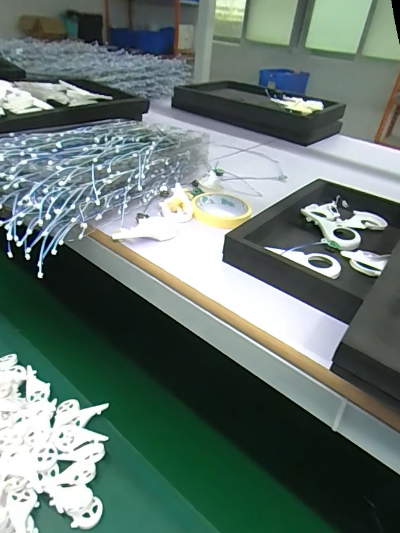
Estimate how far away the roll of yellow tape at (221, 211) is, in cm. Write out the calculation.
Opposite edges: (191, 202), (251, 214)
True size ≈ 9.3 cm
Size in pixels = √((251 − 191)² + (214 − 202)²) = 61 px
Focal length ≈ 350 px
Distance from the camera = focal length × true size ÷ size in pixels = 350 × 9.3 ÷ 61 = 53.4 cm
